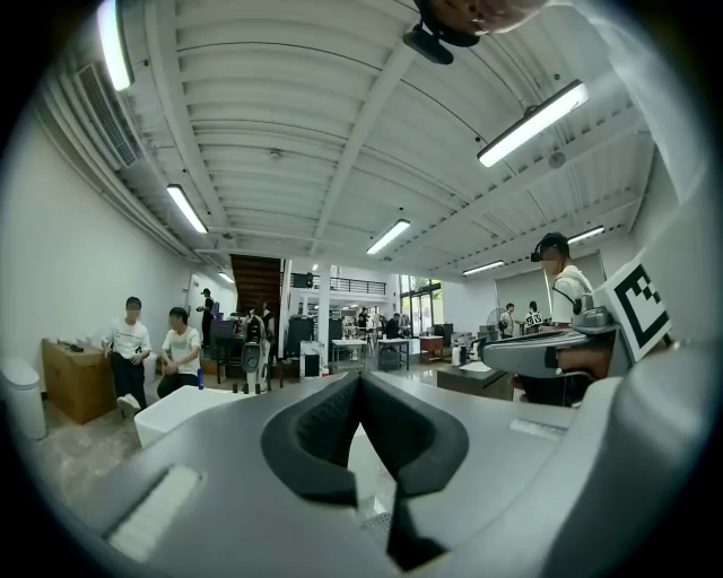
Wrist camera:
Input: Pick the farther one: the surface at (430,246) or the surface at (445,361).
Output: surface at (445,361)
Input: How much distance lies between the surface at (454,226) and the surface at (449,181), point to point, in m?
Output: 0.86
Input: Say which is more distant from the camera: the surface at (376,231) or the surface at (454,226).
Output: surface at (376,231)
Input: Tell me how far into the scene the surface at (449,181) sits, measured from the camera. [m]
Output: 1.72
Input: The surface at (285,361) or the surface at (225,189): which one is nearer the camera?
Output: surface at (225,189)
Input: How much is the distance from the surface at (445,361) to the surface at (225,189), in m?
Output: 6.05
